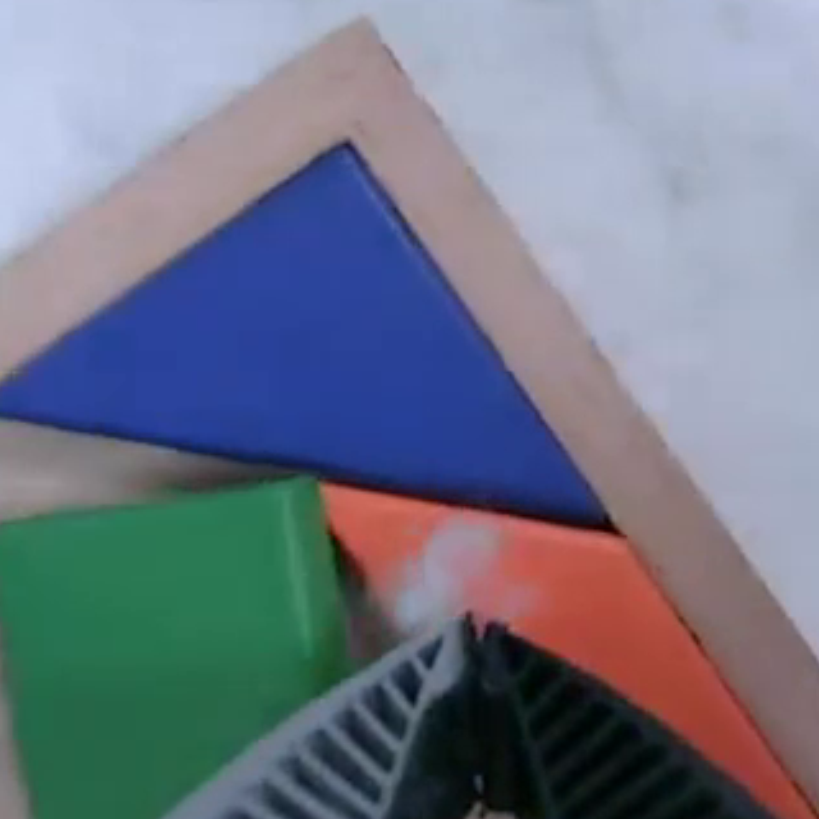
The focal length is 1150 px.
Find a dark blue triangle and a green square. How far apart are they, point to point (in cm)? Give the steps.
Dark blue triangle: pixel (303, 344), depth ~ 12.0 cm
Green square: pixel (172, 625), depth ~ 11.8 cm
Gap in the image plane ~ 3.2 cm
Depth gap = 12.0 - 11.8 = 0.2 cm
Total distance = sqrt(gap in the image plane**2 + depth gap**2) = sqrt(3.2**2 + 0.2**2) = 3.2 cm
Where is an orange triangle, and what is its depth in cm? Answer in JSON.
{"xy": [572, 587], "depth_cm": 12.1}
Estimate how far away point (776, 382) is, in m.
0.131
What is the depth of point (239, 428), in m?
0.120
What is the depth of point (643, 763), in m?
0.103
